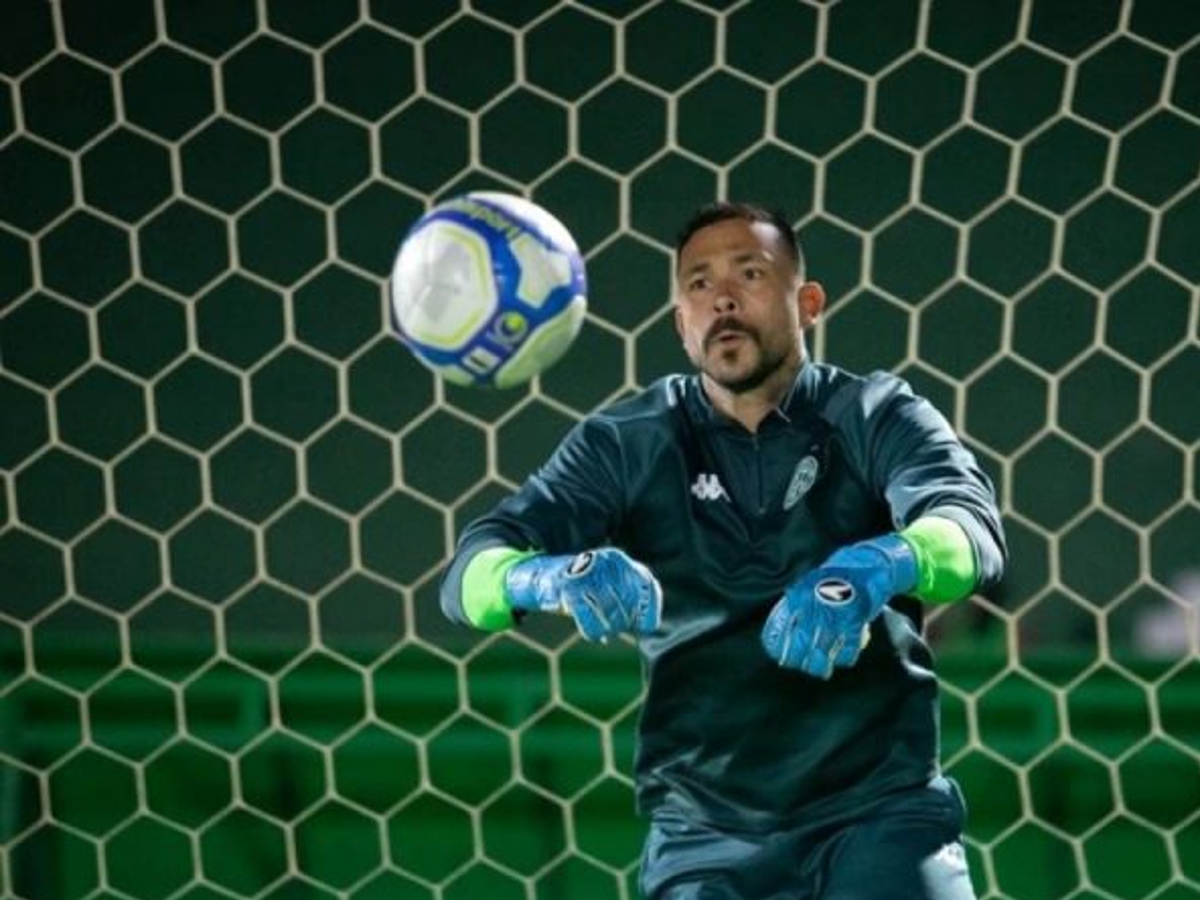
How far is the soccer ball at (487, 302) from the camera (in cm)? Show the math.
Edge pixels: (388, 290), (588, 290)
True span ~ 21.8 cm
Span in pixels = 588 - 388 = 200 px
Focal length ~ 18220 px
Depth = focal length * true span / span in pixels = 18220 * 21.8 / 200 = 1986.0 cm
